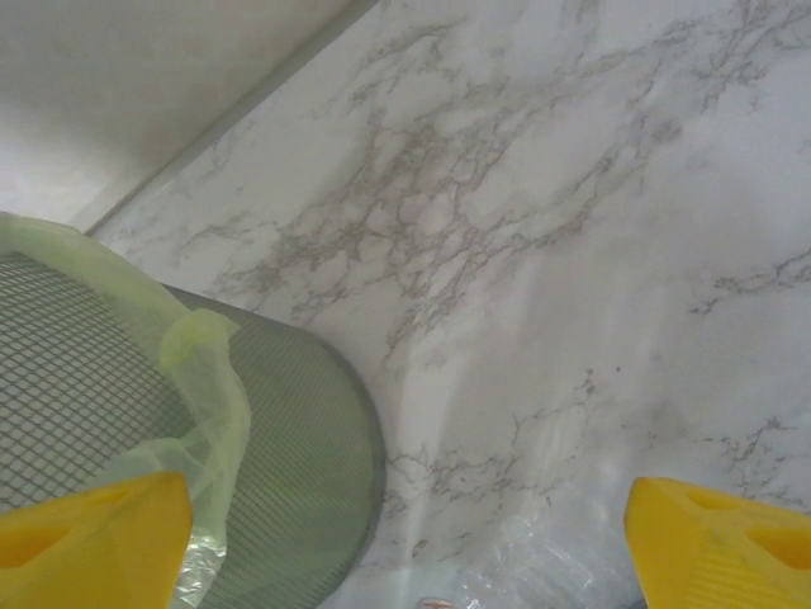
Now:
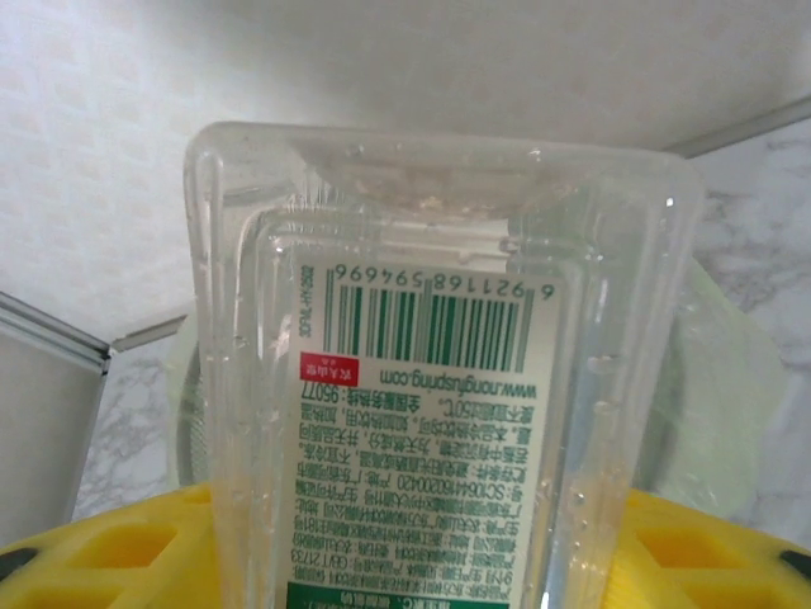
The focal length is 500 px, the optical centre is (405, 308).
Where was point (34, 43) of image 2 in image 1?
out of view
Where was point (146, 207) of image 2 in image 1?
out of view
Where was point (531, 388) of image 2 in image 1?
out of view
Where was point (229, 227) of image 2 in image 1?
out of view
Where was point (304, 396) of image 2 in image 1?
out of view
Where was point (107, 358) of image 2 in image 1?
out of view
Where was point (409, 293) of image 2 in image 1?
out of view
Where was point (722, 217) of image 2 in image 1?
[438, 60]
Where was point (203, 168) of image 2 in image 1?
out of view
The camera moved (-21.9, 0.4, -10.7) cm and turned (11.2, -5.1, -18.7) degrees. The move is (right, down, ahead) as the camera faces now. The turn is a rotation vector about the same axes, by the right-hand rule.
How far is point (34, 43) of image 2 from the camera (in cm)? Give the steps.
Same point in image 1: out of view, so can't triangulate
Depth ≈ 41.8 cm
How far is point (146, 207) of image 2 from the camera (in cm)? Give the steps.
Same point in image 1: out of view, so can't triangulate
Depth ≈ 58.8 cm
